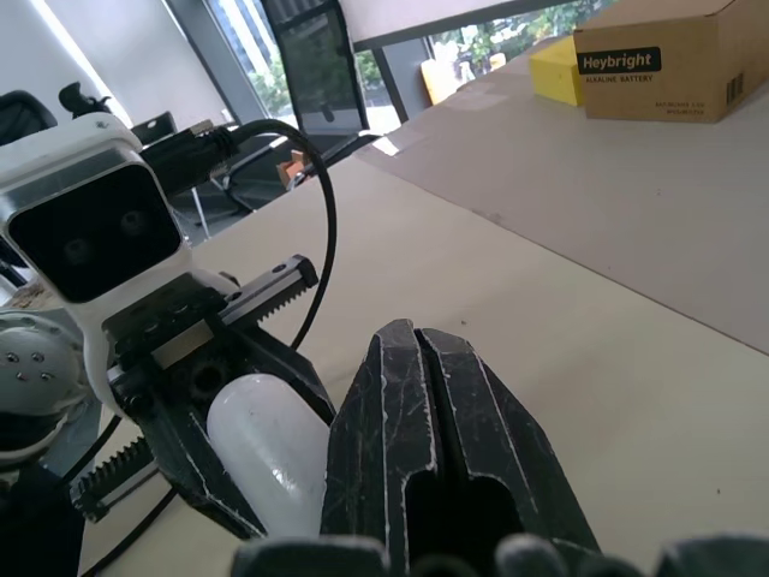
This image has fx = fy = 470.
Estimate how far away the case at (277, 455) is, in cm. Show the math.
Physical size ~ 2.1 cm
Opposite edges: (235, 483), (326, 424)
Size in pixels = sqrt((326 - 235)**2 + (483 - 424)**2) = 108 px
Distance from the camera = focal length * physical size / size in pixels = 470 * 2.1 / 108 = 9.1 cm
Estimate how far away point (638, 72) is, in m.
0.416
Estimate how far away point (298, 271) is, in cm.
16.9
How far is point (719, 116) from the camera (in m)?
0.388
